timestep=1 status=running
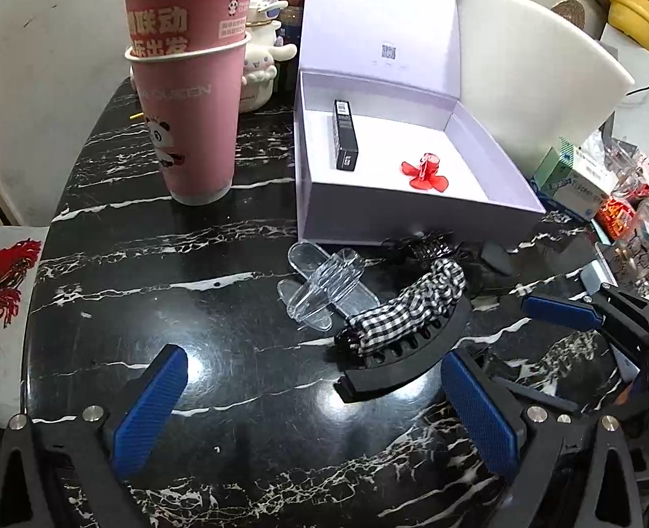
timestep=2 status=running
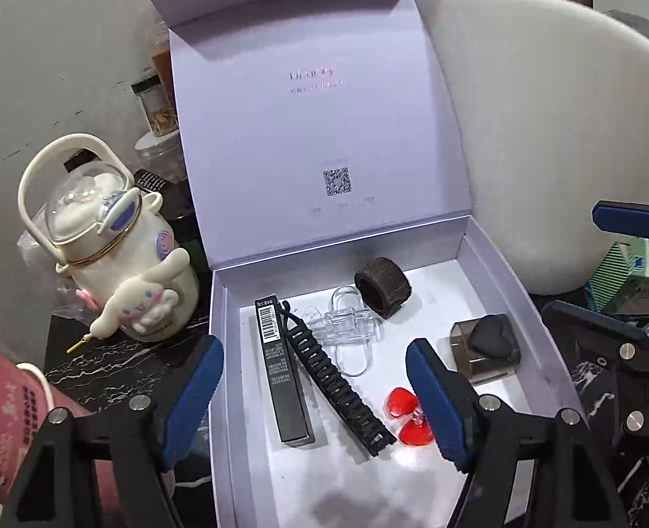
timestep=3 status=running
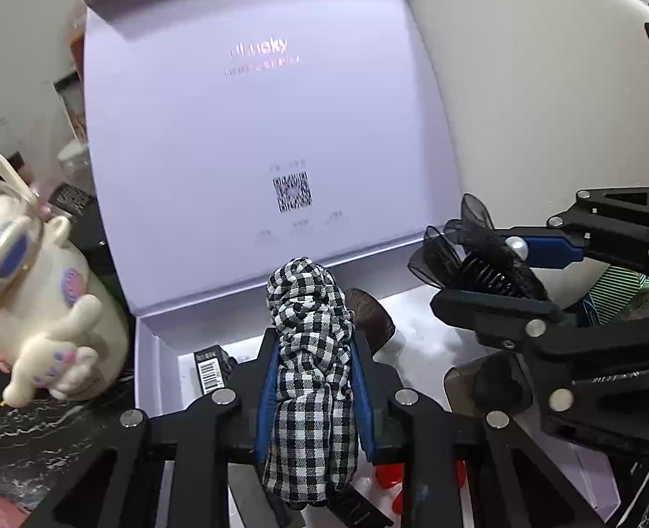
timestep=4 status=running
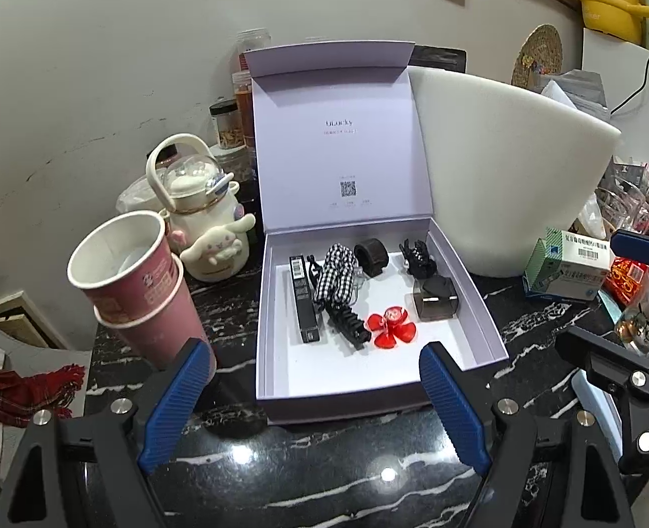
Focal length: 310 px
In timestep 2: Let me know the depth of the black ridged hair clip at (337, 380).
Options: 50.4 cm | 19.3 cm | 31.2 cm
19.3 cm
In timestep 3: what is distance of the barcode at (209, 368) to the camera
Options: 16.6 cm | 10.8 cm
16.6 cm
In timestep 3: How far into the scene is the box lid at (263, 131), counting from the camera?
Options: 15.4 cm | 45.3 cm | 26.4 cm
15.4 cm
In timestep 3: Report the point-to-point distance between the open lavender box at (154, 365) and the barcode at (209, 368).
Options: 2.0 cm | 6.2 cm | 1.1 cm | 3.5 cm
3.5 cm
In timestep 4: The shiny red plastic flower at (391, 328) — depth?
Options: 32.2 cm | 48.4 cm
32.2 cm
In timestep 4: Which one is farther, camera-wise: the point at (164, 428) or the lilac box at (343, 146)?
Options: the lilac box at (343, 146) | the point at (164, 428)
the lilac box at (343, 146)
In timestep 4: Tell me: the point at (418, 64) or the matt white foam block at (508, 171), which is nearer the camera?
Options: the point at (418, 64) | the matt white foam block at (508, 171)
the matt white foam block at (508, 171)
